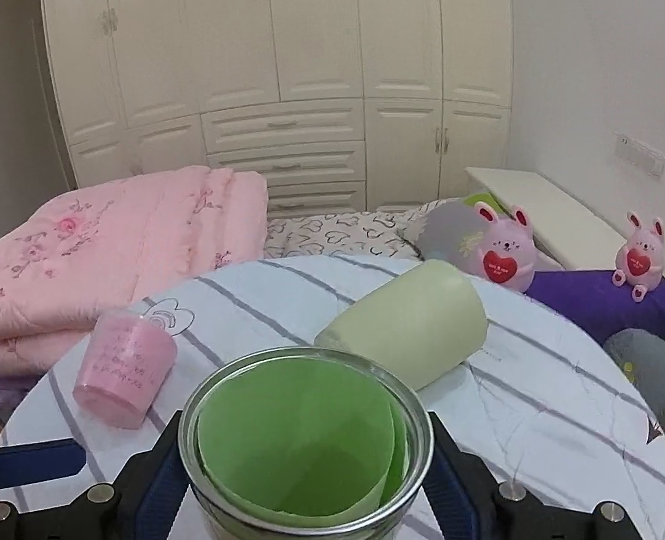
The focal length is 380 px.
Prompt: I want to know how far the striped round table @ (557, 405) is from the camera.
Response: About 233 mm

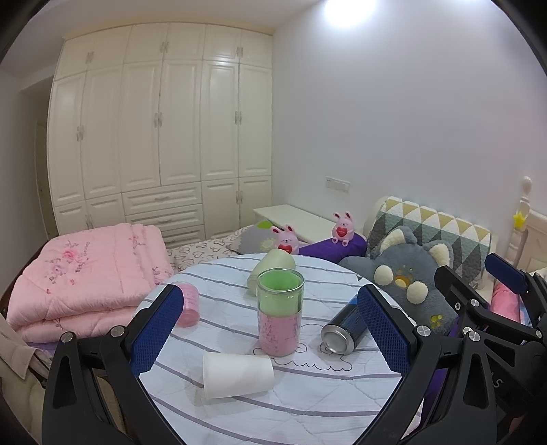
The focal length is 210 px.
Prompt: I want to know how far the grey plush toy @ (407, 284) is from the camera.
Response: About 703 mm

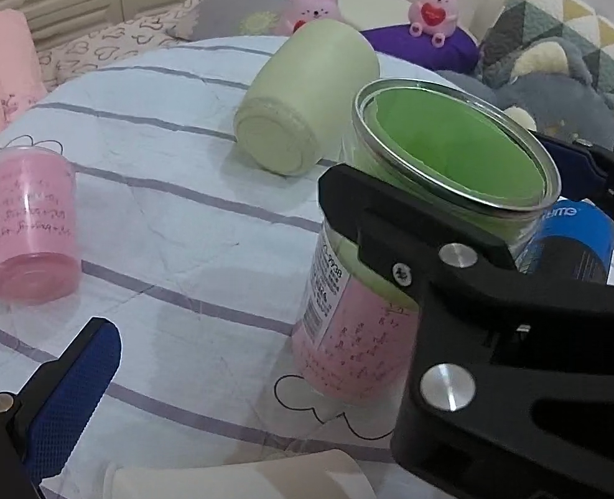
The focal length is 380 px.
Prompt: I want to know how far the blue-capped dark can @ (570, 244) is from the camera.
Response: About 181 mm

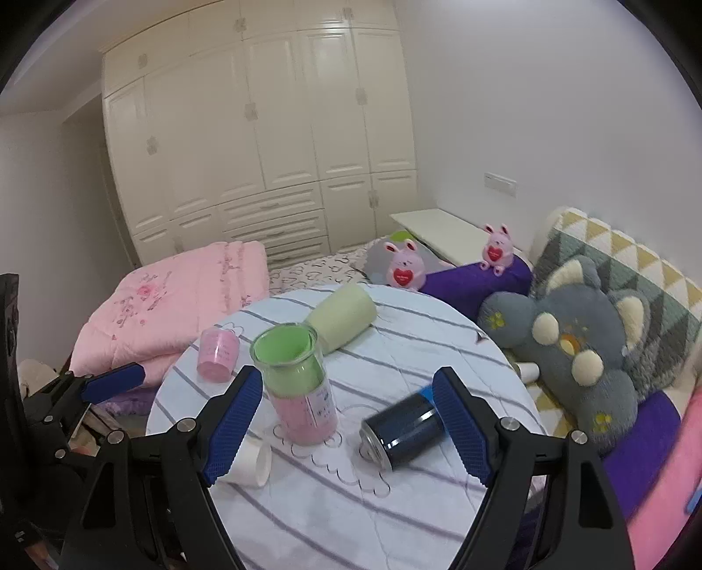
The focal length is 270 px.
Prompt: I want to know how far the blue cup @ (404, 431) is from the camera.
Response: About 226 mm

